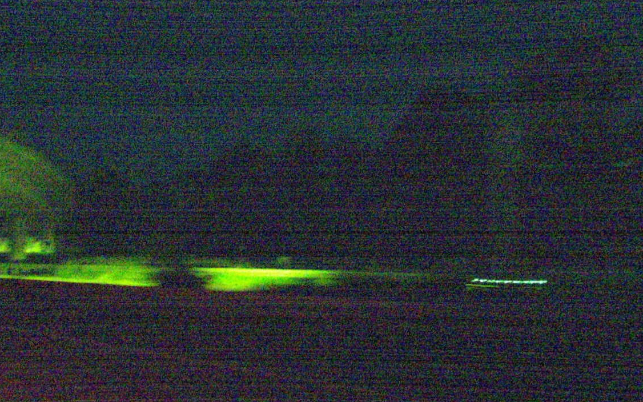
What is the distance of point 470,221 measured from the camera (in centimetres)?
5074

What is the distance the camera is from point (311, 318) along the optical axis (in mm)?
7444

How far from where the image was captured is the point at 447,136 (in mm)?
63097

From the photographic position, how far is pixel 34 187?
3642 centimetres

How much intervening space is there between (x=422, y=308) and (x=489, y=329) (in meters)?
0.74

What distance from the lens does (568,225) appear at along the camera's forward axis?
1652 inches

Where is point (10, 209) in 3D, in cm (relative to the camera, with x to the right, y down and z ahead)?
(-2377, 51, 4068)

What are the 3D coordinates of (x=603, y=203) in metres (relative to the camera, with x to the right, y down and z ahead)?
(19.01, 0.31, 42.91)

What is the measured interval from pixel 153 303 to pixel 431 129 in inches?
2231

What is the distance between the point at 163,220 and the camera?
70.0 metres

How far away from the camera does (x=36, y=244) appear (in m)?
62.2

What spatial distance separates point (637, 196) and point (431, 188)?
2150cm

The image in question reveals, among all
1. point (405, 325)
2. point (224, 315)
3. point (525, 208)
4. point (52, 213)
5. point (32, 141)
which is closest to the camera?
point (405, 325)

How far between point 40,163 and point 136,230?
31745mm

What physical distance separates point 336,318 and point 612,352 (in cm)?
290

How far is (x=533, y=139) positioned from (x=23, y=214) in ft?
135

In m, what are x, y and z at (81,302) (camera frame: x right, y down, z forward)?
(-4.40, 1.82, 9.88)

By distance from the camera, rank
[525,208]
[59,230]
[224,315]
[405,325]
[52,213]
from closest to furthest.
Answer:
[405,325], [224,315], [525,208], [52,213], [59,230]

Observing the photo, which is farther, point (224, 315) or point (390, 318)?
point (224, 315)

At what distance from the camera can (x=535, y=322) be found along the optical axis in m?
6.16

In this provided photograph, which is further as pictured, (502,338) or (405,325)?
(405,325)

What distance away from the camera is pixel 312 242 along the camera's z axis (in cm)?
7210

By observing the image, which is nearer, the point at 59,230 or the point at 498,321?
the point at 498,321
